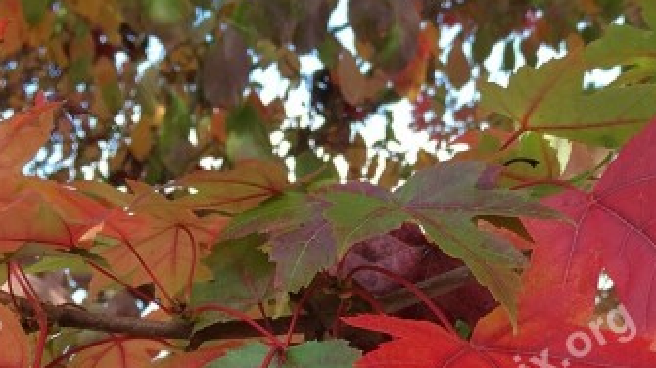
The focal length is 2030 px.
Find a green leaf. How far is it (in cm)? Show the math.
Pixel: (439, 218)
Edge pixels: (312, 200), (561, 218)
Span in the image = √((561 - 312)² + (218 - 200)²) = 250 px
Physical span ≈ 8.1 cm
Depth = focal length × physical span / span in the image = 2030 × 8.1 / 250 = 65.8 cm
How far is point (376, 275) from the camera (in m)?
0.754
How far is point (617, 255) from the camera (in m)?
0.680
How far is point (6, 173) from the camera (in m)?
0.749
